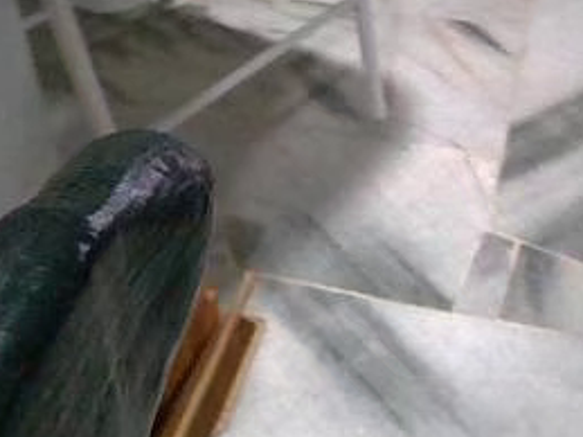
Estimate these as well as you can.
Is pixel [120, 161] nearer than 5 centimetres to the camera or not? Yes or no?
No
Pixel [293, 433] or pixel [570, 224]: which one is nearer the camera?
Pixel [293, 433]
Depth-wise, which is further back, pixel [50, 381] or pixel [248, 300]?
Pixel [248, 300]
What's the depth of pixel [532, 363] in this frame? A rough figure will do.
96 centimetres
Work out how far pixel [392, 235] is from the camera's viewpoint. A rough figure will do.
108 centimetres
